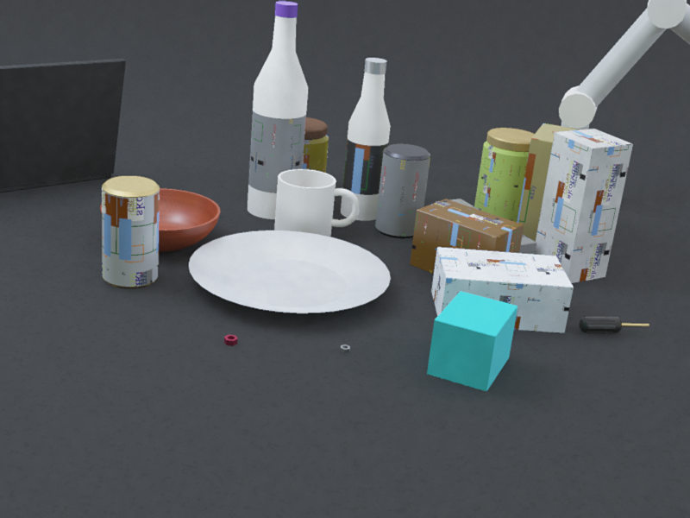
<question>I'd like the distance from the camera to the box at 582,201.</question>
<answer>1.29 m.</answer>
<question>How distant is point 487,167 from the can at 401,189?</question>
<answer>0.16 m.</answer>
<question>For the log: distance between the plate at 289,271 and the box at 582,201?</question>
<answer>0.38 m.</answer>
<question>So how far away from us is the can at 401,189 in this picture?</question>
<answer>1.40 m.</answer>
